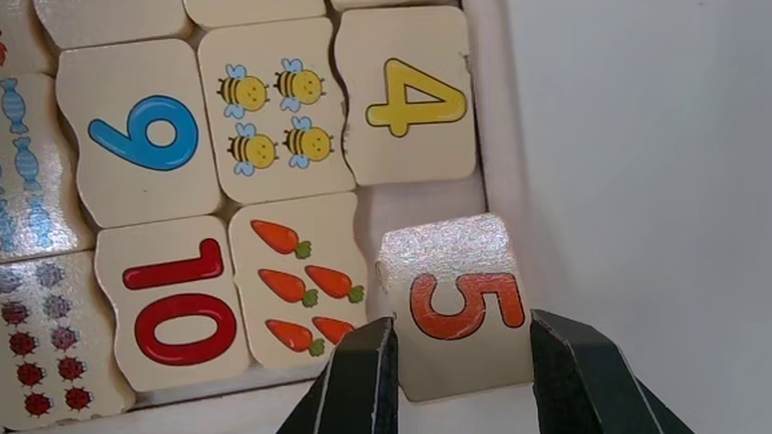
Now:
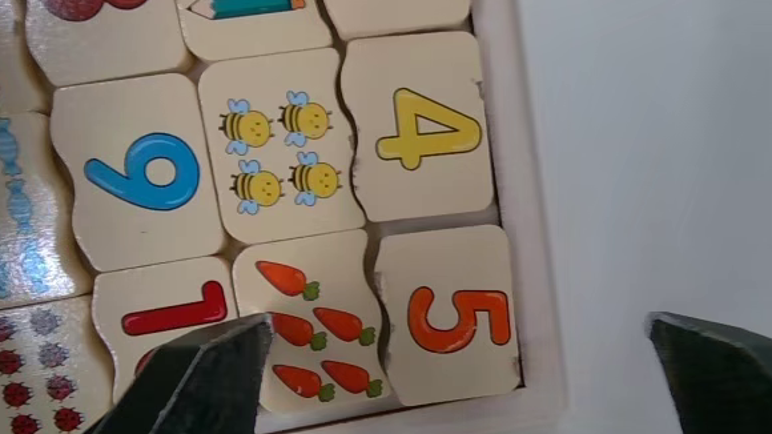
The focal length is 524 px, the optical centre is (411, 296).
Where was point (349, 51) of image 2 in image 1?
[342, 21]
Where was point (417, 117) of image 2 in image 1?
[406, 87]
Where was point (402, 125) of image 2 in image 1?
[392, 94]
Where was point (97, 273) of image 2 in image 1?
[100, 229]
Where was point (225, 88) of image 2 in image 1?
[223, 54]
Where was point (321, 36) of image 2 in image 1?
[315, 6]
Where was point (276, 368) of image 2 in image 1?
[268, 322]
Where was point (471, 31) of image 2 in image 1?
[459, 5]
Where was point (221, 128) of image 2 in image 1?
[219, 92]
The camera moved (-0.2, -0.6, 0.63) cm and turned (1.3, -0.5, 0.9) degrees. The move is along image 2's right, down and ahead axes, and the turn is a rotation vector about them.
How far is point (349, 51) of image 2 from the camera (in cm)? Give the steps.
Match in image 1: (342, 21)
Lens distortion: small
Without the rotation = (342, 21) rotated by (-1.3, 0.5, -0.9) degrees = (343, 37)
Shift in y = 37 - 51 = -14 px
Pixels from centre = 37 - 296 = -259 px
Depth = (focal length * move down - pixels from centre * move ahead) / shift = (524 * (-0.6) - (-259) * 0.63) / (-14) = (-314.4 - (-163.17)) / (-14) = -151.23 / (-14) = 10.8 cm
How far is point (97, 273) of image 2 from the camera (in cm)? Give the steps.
Match in image 1: (100, 229)
Lens distortion: small
Without the rotation = (100, 229) rotated by (-1.3, 0.5, -0.9) degrees = (106, 246)
Shift in y = 246 - 273 = -27 px
Pixels from centre = 246 - 296 = -50 px
Depth = (focal length * move down - pixels from centre * move ahead) / shift = (524 * (-0.6) - (-50) * 0.63) / (-27) = (-314.4 - (-31.5)) / (-27) = -282.9 / (-27) = 10.5 cm
